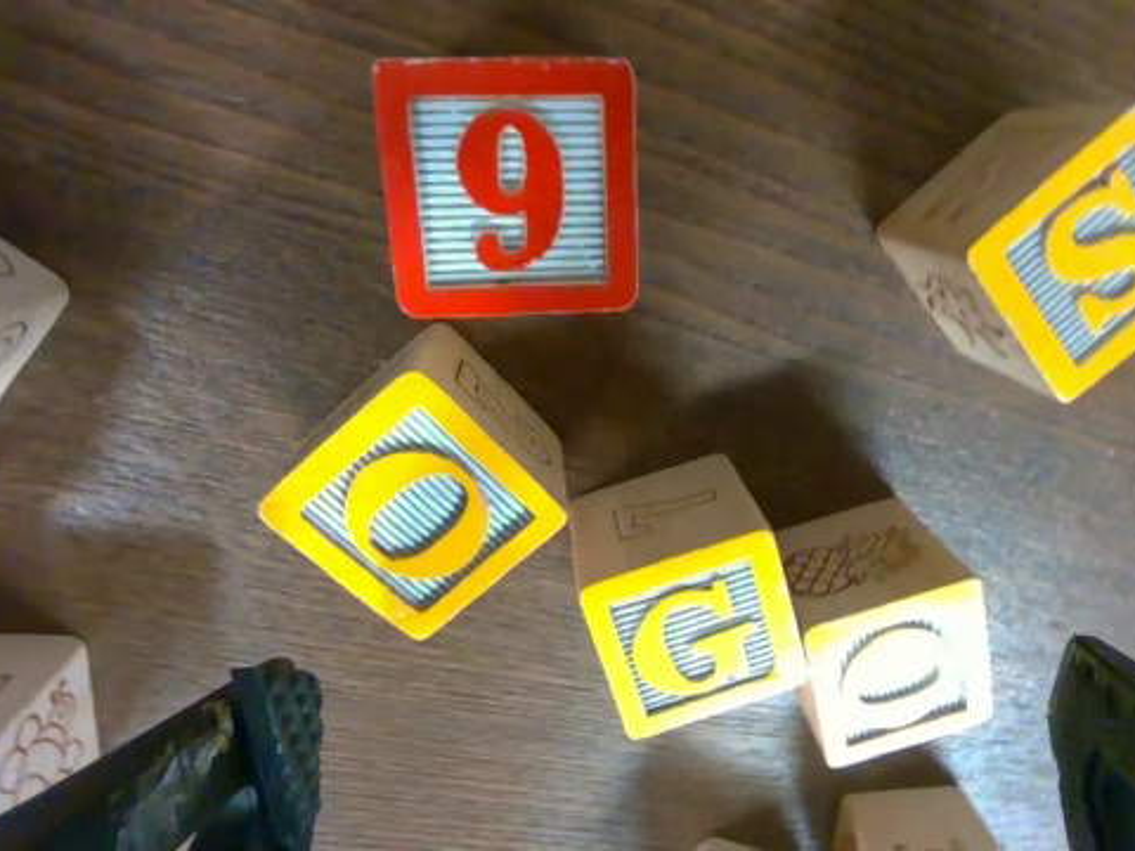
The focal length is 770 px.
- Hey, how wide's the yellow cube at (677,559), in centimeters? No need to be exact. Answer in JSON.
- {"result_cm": 3}
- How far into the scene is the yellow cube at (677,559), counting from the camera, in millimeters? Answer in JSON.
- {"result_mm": 113}
